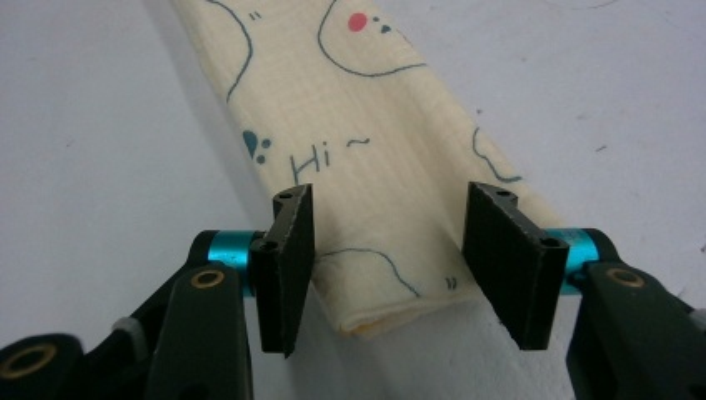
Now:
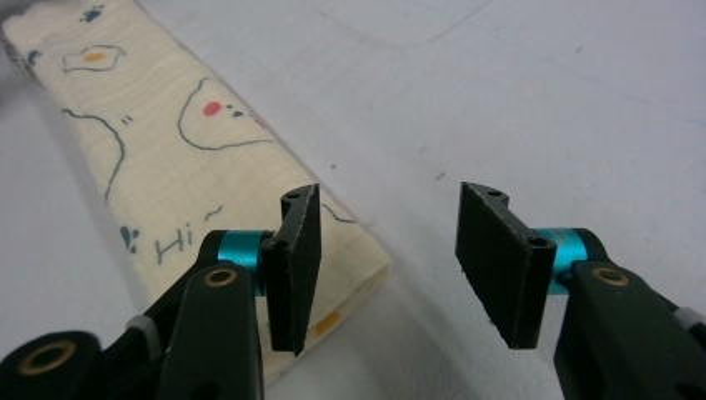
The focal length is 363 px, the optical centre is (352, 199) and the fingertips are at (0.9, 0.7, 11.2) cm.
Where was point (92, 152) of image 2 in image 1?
[216, 40]
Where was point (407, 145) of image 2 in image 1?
[563, 109]
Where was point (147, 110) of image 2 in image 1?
[278, 11]
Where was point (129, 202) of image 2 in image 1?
[258, 105]
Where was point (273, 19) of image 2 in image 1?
out of view
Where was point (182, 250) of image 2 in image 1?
[319, 171]
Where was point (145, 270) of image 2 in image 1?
[277, 186]
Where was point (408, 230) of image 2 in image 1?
[565, 195]
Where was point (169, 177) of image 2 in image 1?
[303, 88]
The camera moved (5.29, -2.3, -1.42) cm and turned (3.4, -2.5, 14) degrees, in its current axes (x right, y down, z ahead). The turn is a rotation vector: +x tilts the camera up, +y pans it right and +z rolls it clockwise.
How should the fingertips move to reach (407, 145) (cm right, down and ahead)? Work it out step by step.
Match in image 1: (563, 109)
Lens distortion: small
Corrected for the turn = (563, 109) rotated by (-3.4, 2.5, -14) degrees = (555, 79)
Disparity in x = 555 - 407 = 148 px
Pixels from centre = 555 - 352 = 203 px
Depth = (focal length * move right - pixels from centre * move ahead) / disparity = (363 * 5.29 - 203 * (-1.42)) / 148 = (1920.27 - (-288.26)) / 148 = 2208.53 / 148 = 14.9 cm
Right of the camera = (x - centre x) * depth / focal length = (407 - 352) * 14.9 / 363 = 2.3 cm
Down from the camera = (y - centre y) * depth / focal length = (145 - 199) * 14.9 / 363 = -2.2 cm
From the fingertips = (right, down, depth) - fingertips = (2.3, -2.2, 14.9) - (0.9, 0.7, 11.2) = (1.4, -2.9, 3.7) cm
Is that point where the fingertips would close? no
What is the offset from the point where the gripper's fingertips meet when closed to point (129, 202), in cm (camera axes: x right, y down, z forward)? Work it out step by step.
Match in image 1: (258, 105)
Lens distortion: small
Corrected for the turn = (258, 105) rotated by (-3.4, 2.5, -14) degrees = (259, 151)
Disparity in x = 259 - 129 = 130 px
Pixels from centre = 259 - 352 = -93 px
Depth = (focal length * move right - pixels from centre * move ahead) / disparity = (363 * 5.29 - (-93) * (-1.42)) / 130 = (1920.27 - 132.06) / 130 = 1788.21 / 130 = 13.8 cm
Right of the camera = (x - centre x) * depth / focal length = (129 - 352) * 13.8 / 363 = -8.5 cm
Down from the camera = (y - centre y) * depth / focal length = (202 - 199) * 13.8 / 363 = 0.1 cm
From the fingertips = (right, down, depth) - fingertips = (-8.5, 0.1, 13.8) - (0.9, 0.7, 11.2) = (-9.4, -0.6, 2.6) cm
Is that point where the fingertips would close? no
